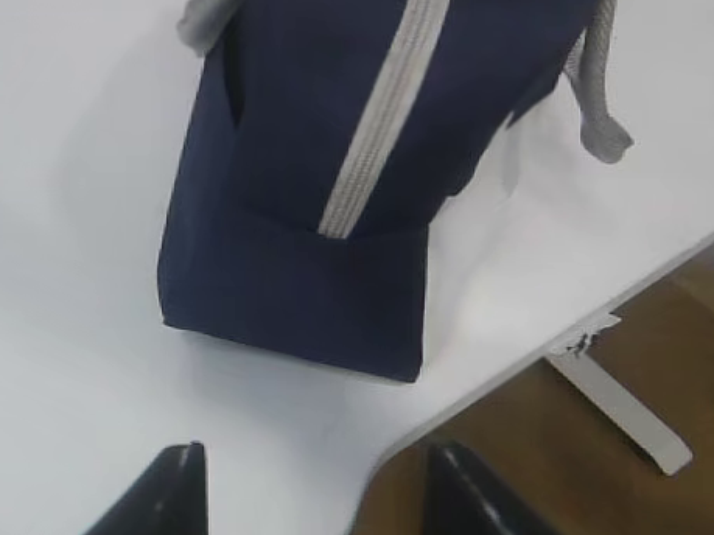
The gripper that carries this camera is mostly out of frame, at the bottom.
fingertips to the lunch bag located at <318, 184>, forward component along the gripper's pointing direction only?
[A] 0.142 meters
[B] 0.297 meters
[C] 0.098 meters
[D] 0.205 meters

D

